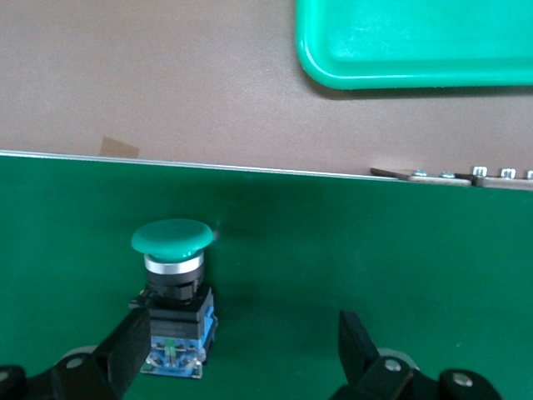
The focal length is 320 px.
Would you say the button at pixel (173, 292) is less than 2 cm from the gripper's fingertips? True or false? false
